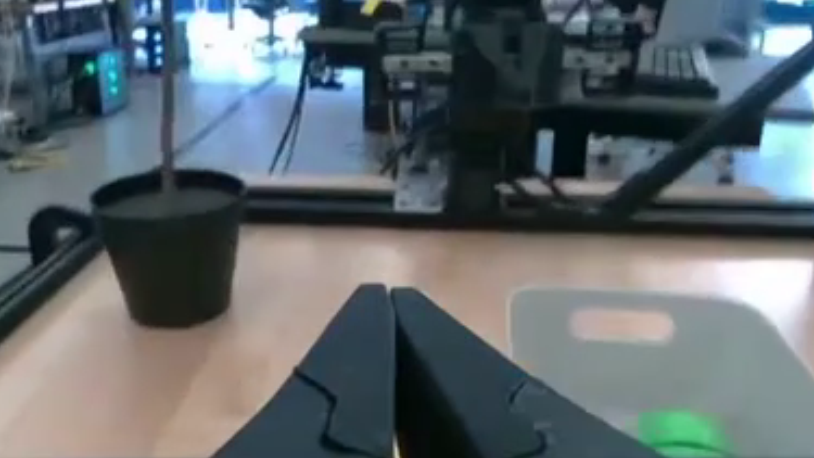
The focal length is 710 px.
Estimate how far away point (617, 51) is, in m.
0.487
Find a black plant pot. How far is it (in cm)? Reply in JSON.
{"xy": [168, 231], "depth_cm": 49.2}
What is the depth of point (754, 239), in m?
0.683
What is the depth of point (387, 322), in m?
0.091
